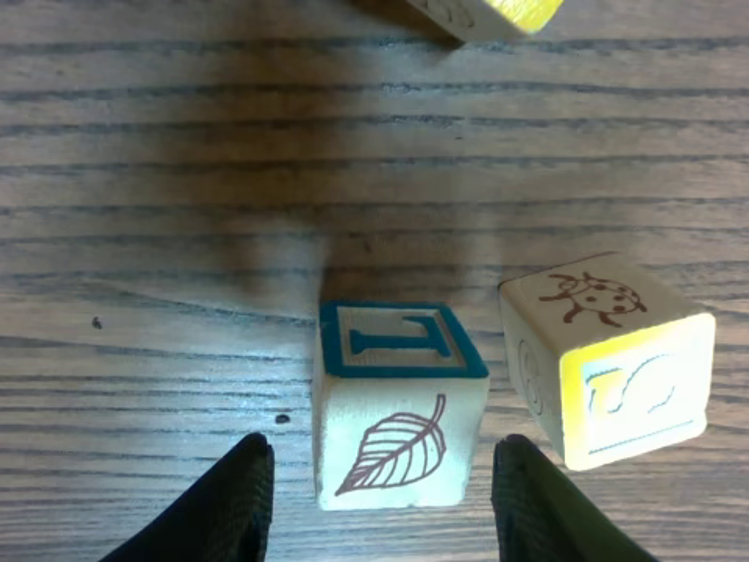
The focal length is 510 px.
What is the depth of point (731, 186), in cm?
11.3
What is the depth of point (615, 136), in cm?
10.5
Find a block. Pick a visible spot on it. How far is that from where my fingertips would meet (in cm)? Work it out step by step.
Where the fingertips would meet: at (374, 462), depth: about 9.5 cm
Block: at (400, 383), depth: about 8.4 cm
Ahead = object depth - fingertip depth = 8.4 - 9.5 = -1.1 cm
Right of the fingertips: about 0.4 cm
Down from the fingertips: about -1.7 cm
Distance = sqrt(ahead^2 + right^2 + down^2) = sqrt((-1.1)^2 + 0.4^2 + (-1.7)^2) = 2.1 cm
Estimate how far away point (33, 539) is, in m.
0.127
